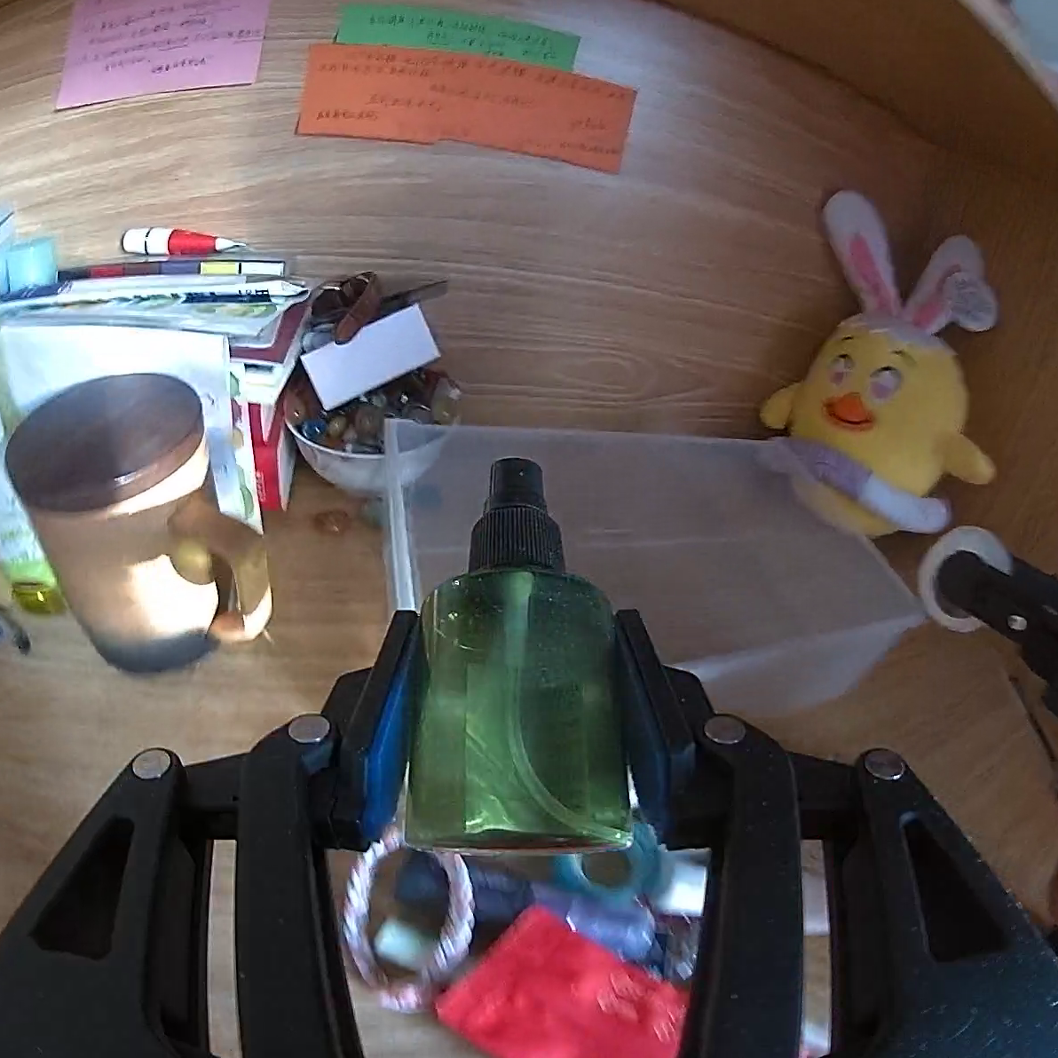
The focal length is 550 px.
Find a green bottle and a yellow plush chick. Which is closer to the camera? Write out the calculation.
Green bottle: pixel (517, 738), depth ≈ 8.1 cm
Yellow plush chick: pixel (876, 417), depth ≈ 33.6 cm
Depths: 8.1 < 33.6
Closer to the camera: green bottle
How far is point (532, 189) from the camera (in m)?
0.32
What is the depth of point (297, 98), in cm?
24.5
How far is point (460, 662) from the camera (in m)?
0.09
